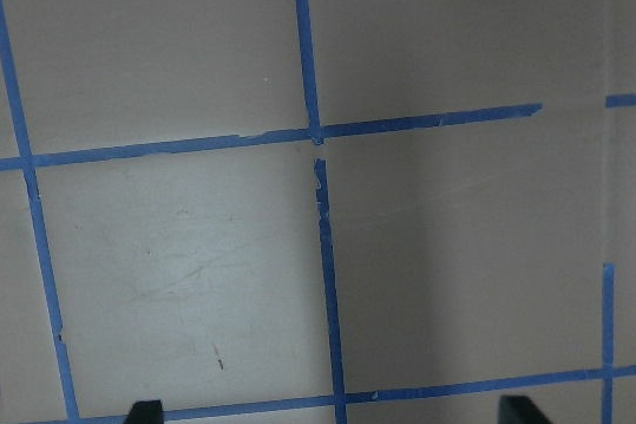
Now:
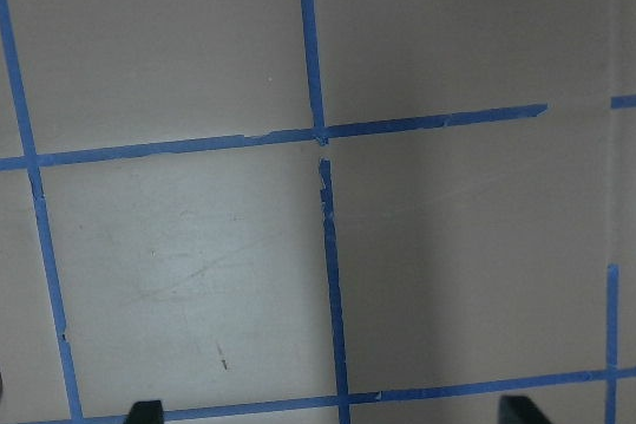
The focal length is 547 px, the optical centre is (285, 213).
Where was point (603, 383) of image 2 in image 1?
[599, 381]
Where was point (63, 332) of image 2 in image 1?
[59, 332]
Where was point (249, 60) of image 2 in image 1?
[244, 60]
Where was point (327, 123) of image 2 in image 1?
[322, 123]
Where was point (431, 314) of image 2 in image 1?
[427, 314]
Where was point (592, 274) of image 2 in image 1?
[588, 273]
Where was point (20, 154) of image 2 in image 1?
[16, 154]
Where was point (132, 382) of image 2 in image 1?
[129, 382]
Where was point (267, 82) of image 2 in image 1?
[262, 82]
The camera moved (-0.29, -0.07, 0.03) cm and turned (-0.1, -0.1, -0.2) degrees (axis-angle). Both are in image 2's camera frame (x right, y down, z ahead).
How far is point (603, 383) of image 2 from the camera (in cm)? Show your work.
Match in image 1: (599, 381)
Lens distortion: small
With the camera's turn undone = (599, 381) rotated by (0.1, 0.1, 0.2) degrees = (600, 381)
Shift in x = 600 - 603 = -3 px, too small to triangulate
Estimated depth ≈ 49.4 cm
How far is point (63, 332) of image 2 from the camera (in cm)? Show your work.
Match in image 1: (59, 332)
Lens distortion: small
With the camera's turn undone = (59, 332) rotated by (0.1, 0.1, 0.2) degrees = (60, 330)
Shift in x = 60 - 63 = -3 px, too small to triangulate
Estimated depth ≈ 48.2 cm
